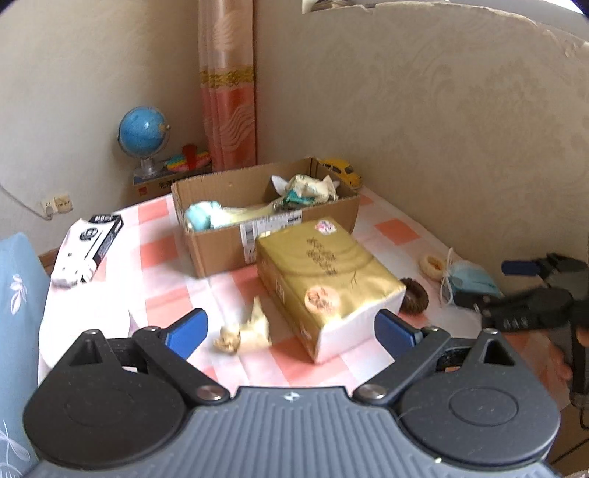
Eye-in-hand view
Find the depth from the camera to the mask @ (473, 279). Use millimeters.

It's about 277 mm away.

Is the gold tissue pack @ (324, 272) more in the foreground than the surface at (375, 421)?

No.

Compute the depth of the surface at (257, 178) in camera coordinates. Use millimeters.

Around 424 mm.

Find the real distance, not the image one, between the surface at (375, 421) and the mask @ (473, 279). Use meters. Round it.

0.30 m or so.

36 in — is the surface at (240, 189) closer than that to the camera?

Yes.

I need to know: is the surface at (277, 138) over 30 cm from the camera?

Yes.

